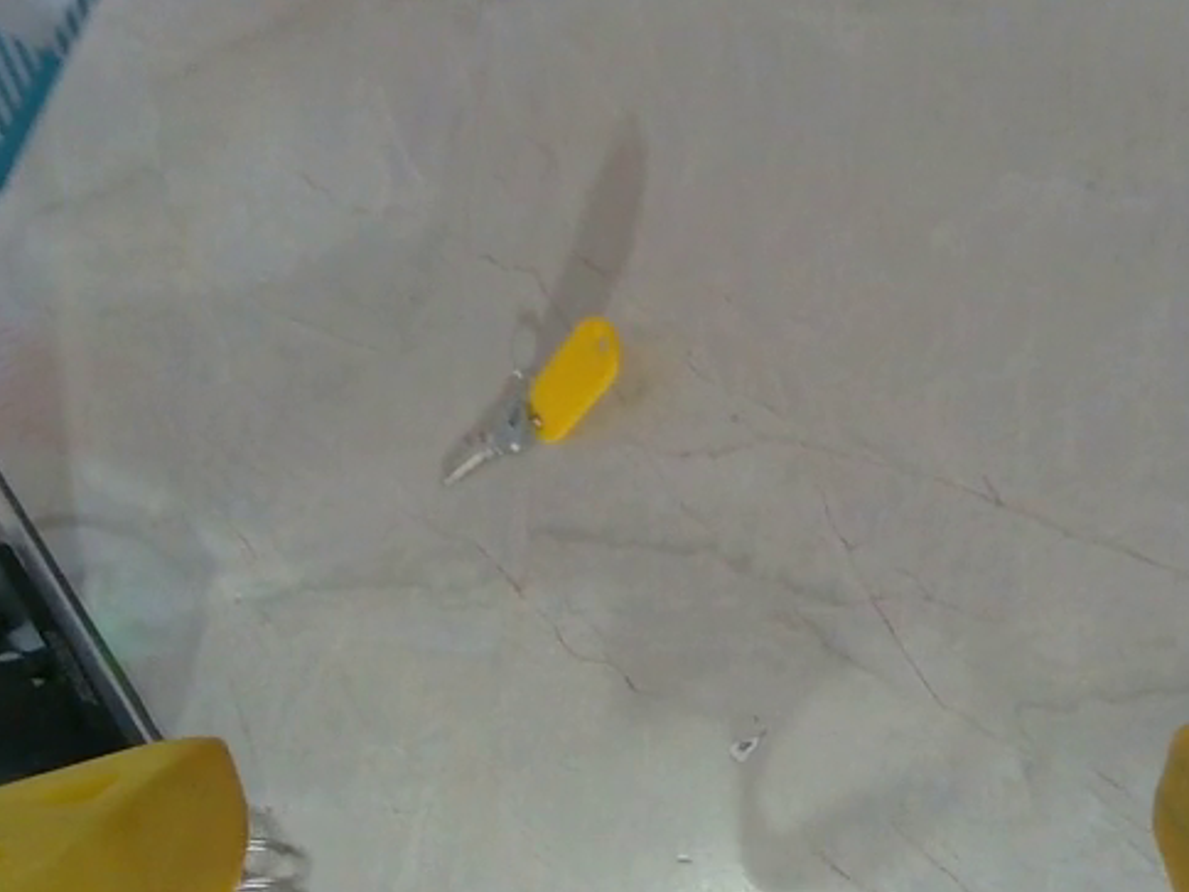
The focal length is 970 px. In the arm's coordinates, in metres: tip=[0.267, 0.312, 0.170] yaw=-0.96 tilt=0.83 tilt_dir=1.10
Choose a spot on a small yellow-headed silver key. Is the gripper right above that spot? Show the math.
Small yellow-headed silver key: pixel (549, 389)
Going straight down, the gripper lands at: (1002, 716)
Offset right in the picture ≈ -0.125 m
Offset up in the picture ≈ 0.096 m
Picture right, in the arm's axes = (cos(yaw), sin(yaw)) = (cos(-0.96), sin(-0.96)) = (0.574, -0.819)
Picture up, in the arm's axes = (-sin(yaw), cos(yaw)) = (0.819, 0.574)
Move = offset right · picture right + offset up · picture up = -0.125 · (0.574, -0.819) + 0.096 · (0.819, 0.574) = (0.007, 0.157) m
New position = tip + move = (0.267, 0.312) + (0.007, 0.157) = (0.274, 0.469) m
Length of the move = √(0.007² + 0.157²) = 0.157 m
Lined up (within 0.02 m)? 0.157 ≥ 0.02, so no
